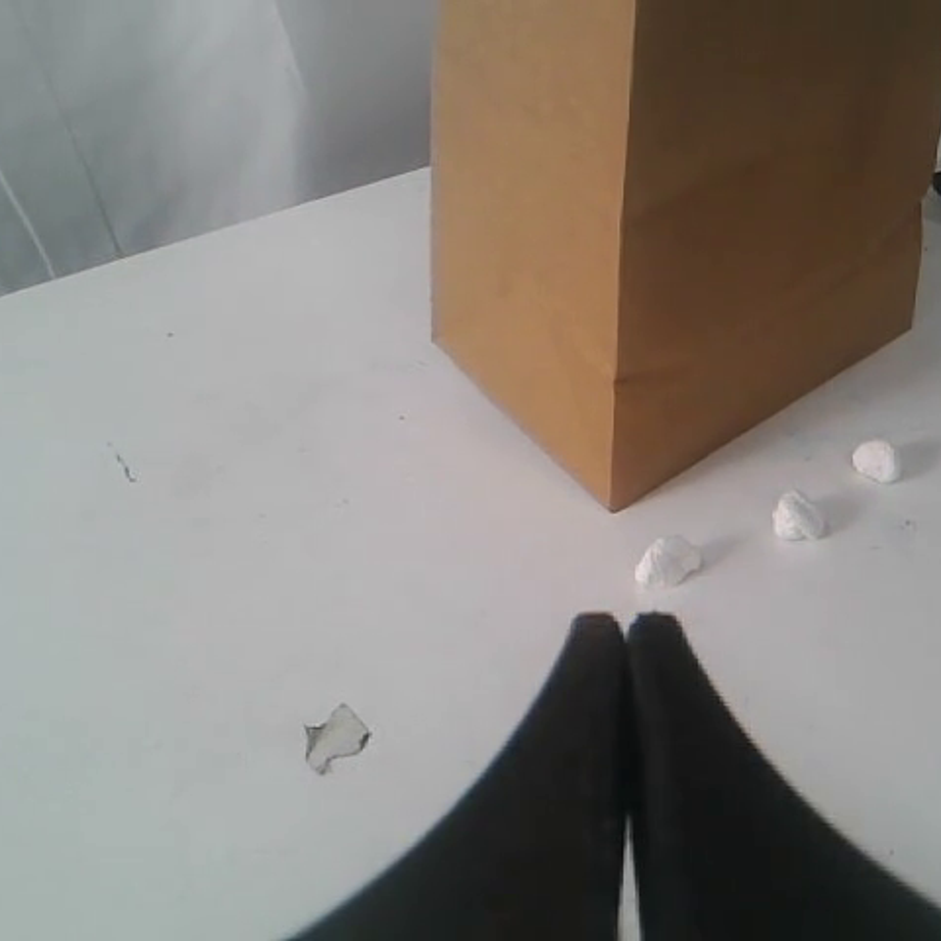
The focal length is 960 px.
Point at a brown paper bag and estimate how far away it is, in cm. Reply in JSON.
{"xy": [681, 185], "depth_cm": 32.0}
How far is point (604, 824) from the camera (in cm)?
7.4
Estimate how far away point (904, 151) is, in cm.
42.7
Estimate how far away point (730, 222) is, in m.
0.352
